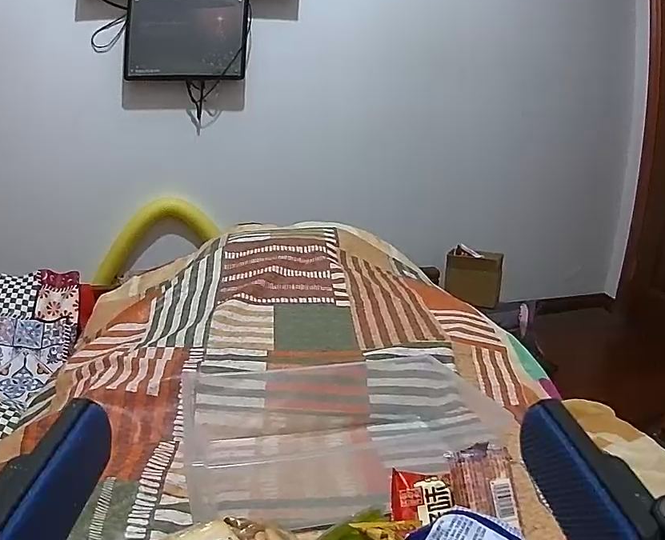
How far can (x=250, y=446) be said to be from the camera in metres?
0.45

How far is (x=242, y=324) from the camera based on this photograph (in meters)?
0.65

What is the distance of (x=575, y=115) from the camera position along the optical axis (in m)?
1.93

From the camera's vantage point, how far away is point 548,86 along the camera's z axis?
184.7cm

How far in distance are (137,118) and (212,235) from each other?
18.75 inches

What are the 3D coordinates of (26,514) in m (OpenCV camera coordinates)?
(-0.052, 0.043, 0.065)

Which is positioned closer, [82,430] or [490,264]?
[82,430]

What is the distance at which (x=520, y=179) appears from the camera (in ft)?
6.40

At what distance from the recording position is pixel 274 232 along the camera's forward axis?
0.88 m

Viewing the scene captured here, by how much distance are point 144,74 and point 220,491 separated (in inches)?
54.04

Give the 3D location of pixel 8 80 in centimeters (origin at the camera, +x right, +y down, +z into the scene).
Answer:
(-108.3, -63.6, 129.9)

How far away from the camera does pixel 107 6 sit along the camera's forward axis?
1.32 metres

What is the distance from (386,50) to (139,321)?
4.470ft

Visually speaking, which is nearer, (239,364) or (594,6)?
(239,364)

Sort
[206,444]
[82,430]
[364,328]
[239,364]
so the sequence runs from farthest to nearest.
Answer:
[364,328], [239,364], [206,444], [82,430]

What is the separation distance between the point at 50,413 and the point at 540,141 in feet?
6.62

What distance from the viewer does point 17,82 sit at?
131.2cm

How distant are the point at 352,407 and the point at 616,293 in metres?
2.23

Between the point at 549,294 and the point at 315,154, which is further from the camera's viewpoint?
the point at 549,294

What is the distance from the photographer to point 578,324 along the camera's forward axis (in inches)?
84.68

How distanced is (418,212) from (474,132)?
394 mm

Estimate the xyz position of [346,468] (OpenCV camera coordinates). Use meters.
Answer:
(0.014, 0.177, 0.415)

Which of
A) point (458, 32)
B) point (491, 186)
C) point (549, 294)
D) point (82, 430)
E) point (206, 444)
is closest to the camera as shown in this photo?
point (82, 430)
